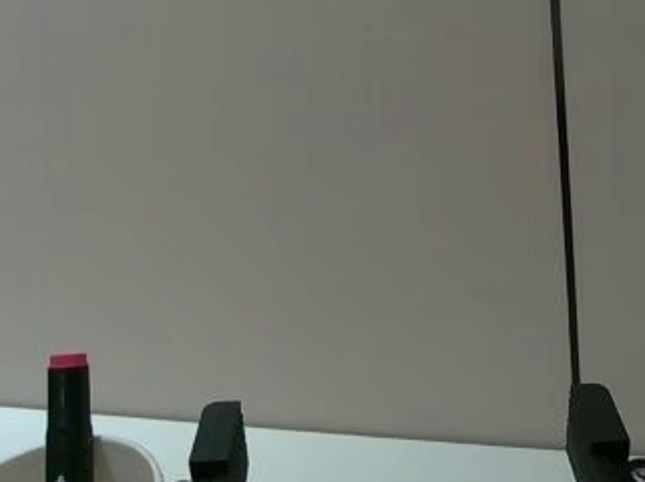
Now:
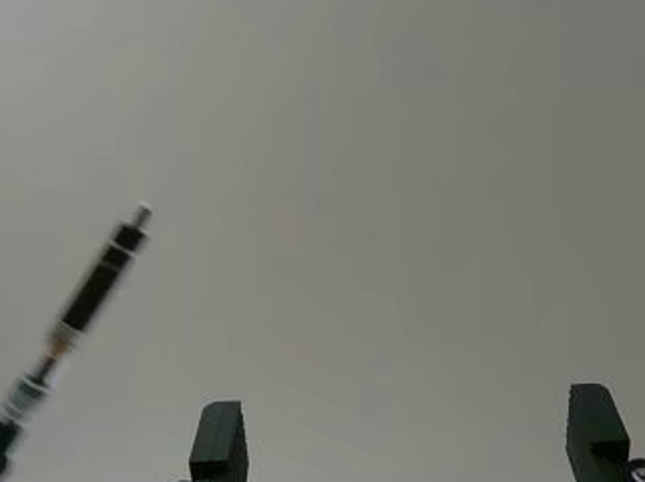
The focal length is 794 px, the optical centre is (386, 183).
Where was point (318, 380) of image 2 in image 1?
out of view
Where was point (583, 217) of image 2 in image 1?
[251, 65]
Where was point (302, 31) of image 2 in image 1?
out of view
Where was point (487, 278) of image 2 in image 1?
[157, 117]
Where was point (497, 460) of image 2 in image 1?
[152, 301]
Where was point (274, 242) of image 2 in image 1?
out of view
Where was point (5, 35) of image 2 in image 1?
out of view
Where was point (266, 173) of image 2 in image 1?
out of view
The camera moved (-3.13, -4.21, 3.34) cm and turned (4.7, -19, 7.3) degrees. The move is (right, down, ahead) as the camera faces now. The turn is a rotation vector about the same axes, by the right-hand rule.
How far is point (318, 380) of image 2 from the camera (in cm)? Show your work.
Same point in image 1: out of view, so can't triangulate
Estimated depth ≈ 51.8 cm
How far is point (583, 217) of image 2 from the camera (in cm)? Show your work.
Same point in image 1: (251, 65)
Lens distortion: small
Corrected for the turn = (251, 65) rotated by (-4.7, 19, -7.3) degrees = (507, 133)
Disparity in y = 133 - 217 = -84 px
Pixels from centre = 133 - 183 = -50 px
Depth = (focal length × move down - pixels from centre × move ahead) / disparity = (794 × (-4.21) - (-50) × 3.34) / (-84) = (-3342.74 - (-167)) / (-84) = -3175.74 / (-84) = 37.8 cm
